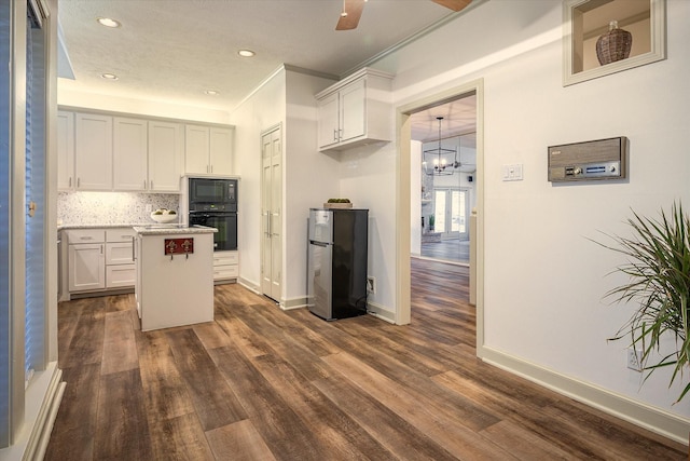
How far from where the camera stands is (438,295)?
5.21 m

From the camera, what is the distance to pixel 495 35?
2828mm

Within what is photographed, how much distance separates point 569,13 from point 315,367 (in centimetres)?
285

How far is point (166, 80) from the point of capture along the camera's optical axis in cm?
498

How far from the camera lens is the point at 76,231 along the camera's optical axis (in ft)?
15.9

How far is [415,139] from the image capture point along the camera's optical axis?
9102mm

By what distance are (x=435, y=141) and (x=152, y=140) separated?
625 cm

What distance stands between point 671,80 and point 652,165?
1.39 feet

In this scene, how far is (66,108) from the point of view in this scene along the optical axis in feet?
16.7

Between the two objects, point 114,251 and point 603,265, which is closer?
point 603,265

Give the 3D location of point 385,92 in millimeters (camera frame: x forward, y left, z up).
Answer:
(3840, -402, 1371)

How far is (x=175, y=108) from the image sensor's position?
6.08 meters

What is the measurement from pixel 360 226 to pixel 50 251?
267 cm

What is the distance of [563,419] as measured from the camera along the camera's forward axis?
2111 mm

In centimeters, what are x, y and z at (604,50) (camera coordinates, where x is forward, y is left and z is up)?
(224, -150, 104)

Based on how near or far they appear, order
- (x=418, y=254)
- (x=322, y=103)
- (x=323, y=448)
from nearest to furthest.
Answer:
(x=323, y=448) → (x=322, y=103) → (x=418, y=254)

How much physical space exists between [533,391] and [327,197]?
300 centimetres

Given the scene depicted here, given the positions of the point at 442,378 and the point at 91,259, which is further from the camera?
the point at 91,259

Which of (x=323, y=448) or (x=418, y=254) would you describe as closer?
(x=323, y=448)

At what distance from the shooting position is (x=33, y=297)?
2.20 m

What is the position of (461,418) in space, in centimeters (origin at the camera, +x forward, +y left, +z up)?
(213, -65, -104)

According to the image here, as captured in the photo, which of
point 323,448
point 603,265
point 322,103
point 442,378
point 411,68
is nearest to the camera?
point 323,448

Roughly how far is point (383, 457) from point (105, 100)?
6.02 m
